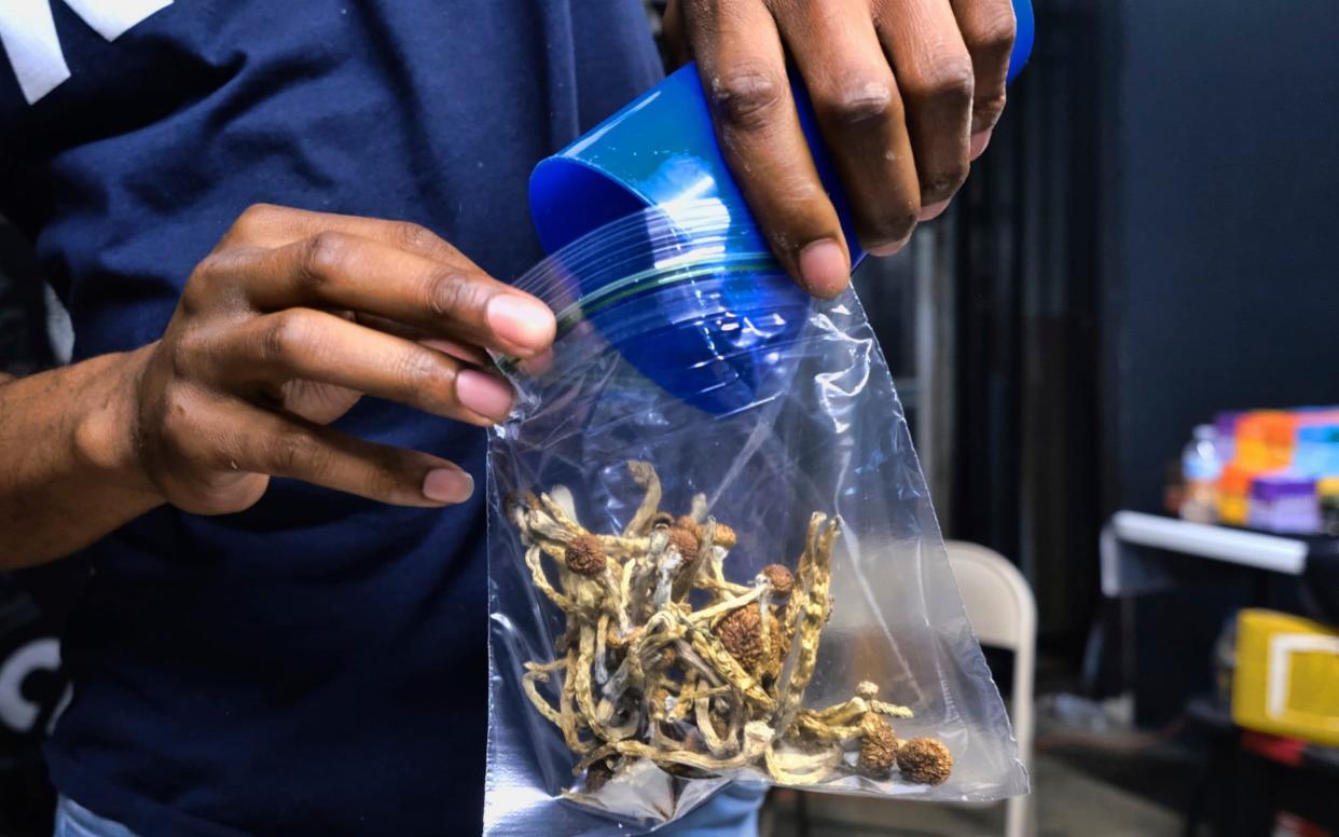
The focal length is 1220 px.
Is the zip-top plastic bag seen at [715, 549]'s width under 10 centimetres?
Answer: nope
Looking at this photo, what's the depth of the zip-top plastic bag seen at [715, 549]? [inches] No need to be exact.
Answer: 16 inches
